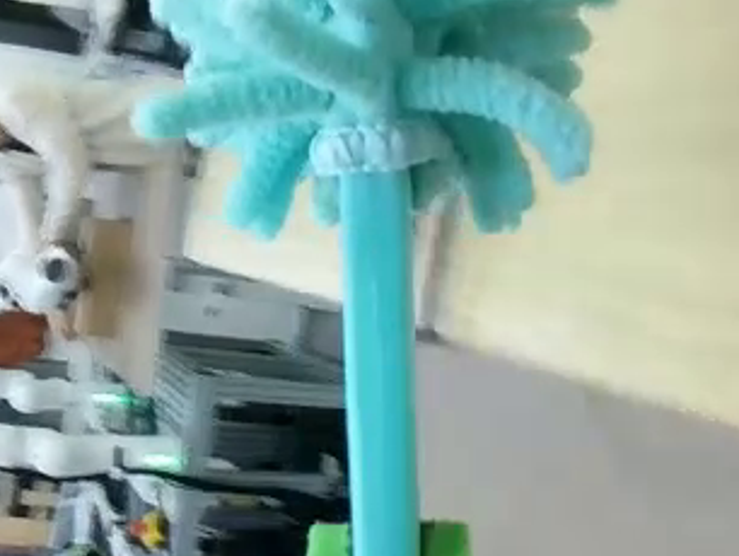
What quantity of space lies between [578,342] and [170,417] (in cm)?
222.2

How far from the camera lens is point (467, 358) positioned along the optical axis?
3.125 ft

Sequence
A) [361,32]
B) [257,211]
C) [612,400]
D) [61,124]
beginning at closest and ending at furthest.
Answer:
[361,32] < [257,211] < [612,400] < [61,124]

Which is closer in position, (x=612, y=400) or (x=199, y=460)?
(x=612, y=400)

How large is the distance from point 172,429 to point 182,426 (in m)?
0.091

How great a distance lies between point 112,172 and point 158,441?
31.58 inches

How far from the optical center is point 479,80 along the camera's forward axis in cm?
11.3

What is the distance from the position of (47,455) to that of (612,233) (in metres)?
2.073

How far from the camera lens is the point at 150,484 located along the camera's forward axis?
2.261 metres

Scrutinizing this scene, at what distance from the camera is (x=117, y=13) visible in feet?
15.584

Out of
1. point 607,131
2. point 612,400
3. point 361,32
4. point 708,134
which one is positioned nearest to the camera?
point 361,32

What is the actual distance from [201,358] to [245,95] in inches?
97.72

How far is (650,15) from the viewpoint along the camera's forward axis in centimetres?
28.9

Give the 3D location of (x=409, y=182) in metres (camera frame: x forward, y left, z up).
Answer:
(0.122, -0.006, 0.013)

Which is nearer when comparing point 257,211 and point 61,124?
point 257,211

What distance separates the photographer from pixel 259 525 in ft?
8.557

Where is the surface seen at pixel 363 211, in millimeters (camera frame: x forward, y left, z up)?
(119, 1, 9)

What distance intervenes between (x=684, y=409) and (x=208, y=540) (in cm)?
238.5

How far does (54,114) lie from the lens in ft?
7.227

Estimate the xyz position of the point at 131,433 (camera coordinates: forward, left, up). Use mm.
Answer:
(2291, 646, -416)

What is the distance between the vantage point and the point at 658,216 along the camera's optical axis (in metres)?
0.276

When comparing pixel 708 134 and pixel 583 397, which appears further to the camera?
pixel 583 397

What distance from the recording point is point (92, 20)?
4735 millimetres
